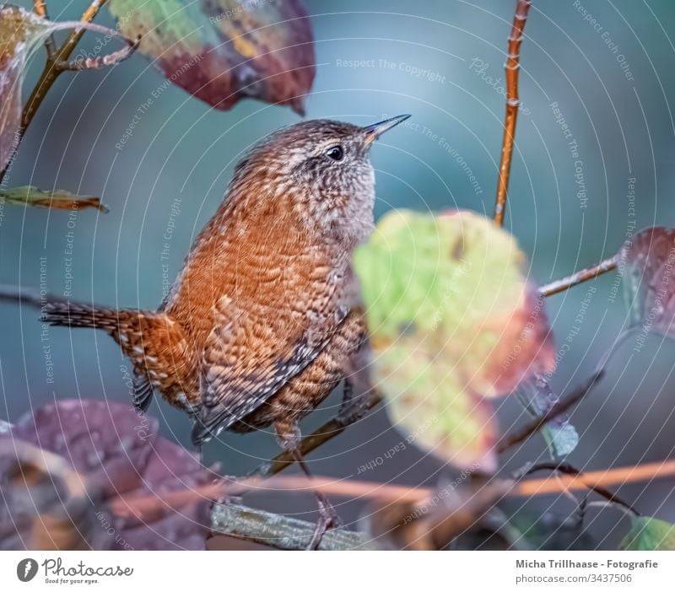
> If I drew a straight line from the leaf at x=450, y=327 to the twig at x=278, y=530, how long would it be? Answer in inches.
2.2in
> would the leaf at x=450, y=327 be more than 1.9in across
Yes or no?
no
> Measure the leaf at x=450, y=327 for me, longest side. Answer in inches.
2.1in
